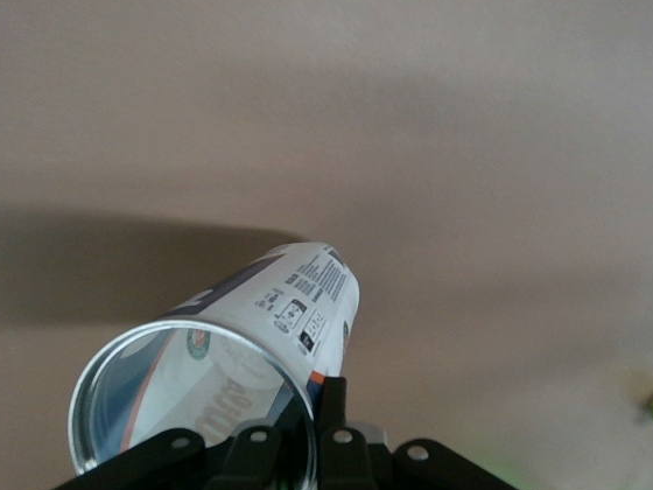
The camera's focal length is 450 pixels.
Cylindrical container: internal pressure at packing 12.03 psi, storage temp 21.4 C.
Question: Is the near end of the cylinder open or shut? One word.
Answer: Open

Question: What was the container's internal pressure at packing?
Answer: Its internal pressure at packing was 12.03 psi.

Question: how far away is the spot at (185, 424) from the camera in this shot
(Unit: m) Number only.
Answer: 0.177

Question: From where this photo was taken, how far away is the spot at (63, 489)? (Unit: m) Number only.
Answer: 0.098

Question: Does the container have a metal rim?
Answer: Yes, there's a shiny metal rim around its near end.

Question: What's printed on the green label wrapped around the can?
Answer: The label is mostly white, not green.

